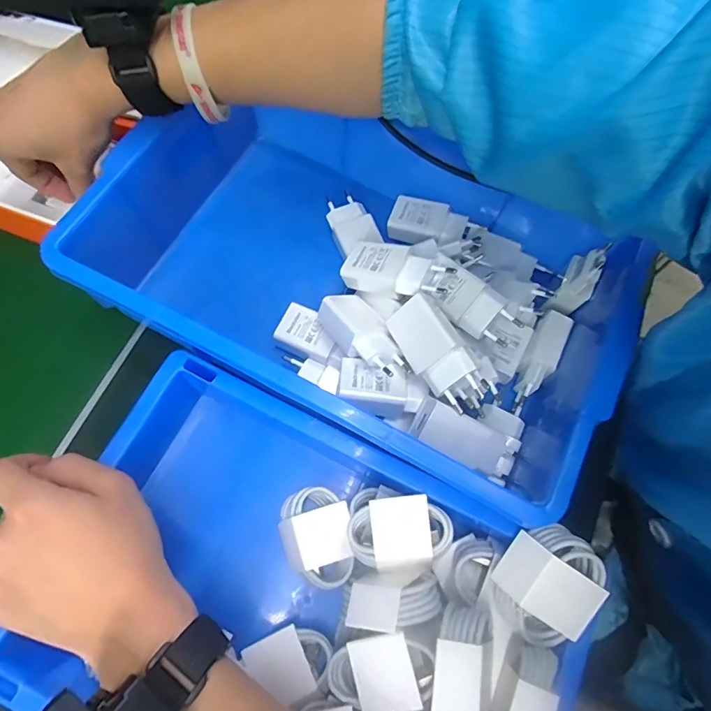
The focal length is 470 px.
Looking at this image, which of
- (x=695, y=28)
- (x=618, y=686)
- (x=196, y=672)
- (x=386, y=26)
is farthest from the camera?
(x=618, y=686)

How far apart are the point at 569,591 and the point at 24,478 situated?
12.05 inches

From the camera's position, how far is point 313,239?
423 mm

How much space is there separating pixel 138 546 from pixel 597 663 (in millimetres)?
461

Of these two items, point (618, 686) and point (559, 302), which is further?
point (618, 686)

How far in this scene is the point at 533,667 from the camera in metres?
0.258

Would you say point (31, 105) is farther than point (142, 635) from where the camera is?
Yes

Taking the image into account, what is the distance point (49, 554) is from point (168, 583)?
0.197 ft

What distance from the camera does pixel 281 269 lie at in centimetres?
42.3

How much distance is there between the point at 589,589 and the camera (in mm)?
264

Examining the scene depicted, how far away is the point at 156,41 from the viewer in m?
0.286

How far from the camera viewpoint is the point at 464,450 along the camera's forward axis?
1.055 feet

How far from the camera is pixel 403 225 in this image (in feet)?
1.332

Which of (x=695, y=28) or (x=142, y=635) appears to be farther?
(x=142, y=635)

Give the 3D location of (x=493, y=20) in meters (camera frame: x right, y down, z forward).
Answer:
(0.065, -0.159, 0.223)

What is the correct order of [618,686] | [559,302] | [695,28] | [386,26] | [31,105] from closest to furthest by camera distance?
[695,28] < [386,26] < [31,105] < [559,302] < [618,686]

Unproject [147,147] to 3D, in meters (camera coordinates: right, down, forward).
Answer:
(-0.154, -0.154, 0.349)

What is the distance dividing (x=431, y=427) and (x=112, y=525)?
0.647ft

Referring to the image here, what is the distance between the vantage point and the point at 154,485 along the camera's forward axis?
0.332m

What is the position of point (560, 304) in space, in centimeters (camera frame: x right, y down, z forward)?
(16.7, -4.2, 38.2)

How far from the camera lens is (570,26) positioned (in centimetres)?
20.6

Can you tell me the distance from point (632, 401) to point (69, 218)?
39.8cm

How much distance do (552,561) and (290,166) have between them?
38.7cm
